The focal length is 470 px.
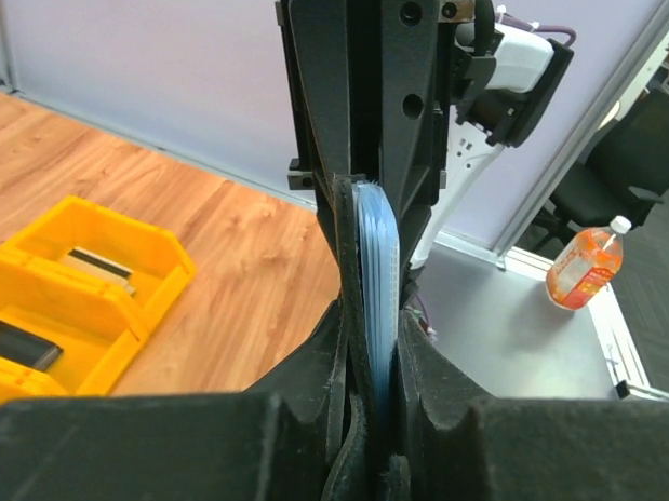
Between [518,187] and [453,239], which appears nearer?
[518,187]

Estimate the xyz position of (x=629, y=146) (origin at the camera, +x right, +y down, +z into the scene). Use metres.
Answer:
(1.514, -0.537, 2.247)

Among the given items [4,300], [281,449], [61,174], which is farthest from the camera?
[61,174]

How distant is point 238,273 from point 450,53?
1.872ft

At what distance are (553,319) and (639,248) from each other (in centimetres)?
280.8

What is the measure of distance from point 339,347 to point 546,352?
31.52 inches

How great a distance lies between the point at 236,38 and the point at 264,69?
0.066 metres

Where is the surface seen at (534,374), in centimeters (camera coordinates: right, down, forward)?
(33.3, 20.6, 74.4)

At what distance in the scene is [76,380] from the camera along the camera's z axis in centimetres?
54.1

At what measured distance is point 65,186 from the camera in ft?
2.467

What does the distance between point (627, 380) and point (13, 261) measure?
91.9 centimetres

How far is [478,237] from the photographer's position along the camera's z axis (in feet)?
3.135

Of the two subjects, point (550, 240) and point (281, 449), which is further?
point (550, 240)

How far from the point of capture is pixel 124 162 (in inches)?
32.74

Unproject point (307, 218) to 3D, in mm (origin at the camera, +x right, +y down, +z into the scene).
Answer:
(-47, -59, 869)

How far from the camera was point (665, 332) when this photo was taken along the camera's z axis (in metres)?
2.437

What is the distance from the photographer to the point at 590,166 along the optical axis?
7.970ft

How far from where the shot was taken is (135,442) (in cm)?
3.4

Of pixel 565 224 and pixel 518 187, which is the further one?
pixel 565 224

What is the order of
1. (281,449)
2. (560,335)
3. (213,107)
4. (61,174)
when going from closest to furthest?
(281,449)
(61,174)
(560,335)
(213,107)

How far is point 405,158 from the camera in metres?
0.174

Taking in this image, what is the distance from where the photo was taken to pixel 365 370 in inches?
3.69

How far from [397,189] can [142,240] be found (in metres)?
0.543
